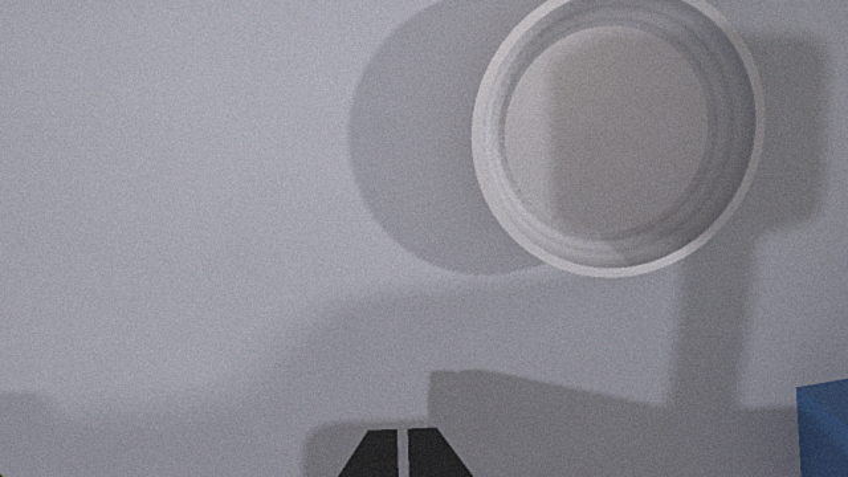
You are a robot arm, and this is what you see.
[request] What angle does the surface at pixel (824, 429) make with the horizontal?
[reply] 90°
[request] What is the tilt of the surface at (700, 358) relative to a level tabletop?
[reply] 0°
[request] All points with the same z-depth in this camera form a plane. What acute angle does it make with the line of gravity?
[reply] 78°
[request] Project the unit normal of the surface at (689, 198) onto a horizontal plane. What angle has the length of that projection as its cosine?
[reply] 44°
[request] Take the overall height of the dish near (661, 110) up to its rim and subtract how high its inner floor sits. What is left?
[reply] 0.9 cm
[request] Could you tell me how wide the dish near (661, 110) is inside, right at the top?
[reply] 5.9 cm
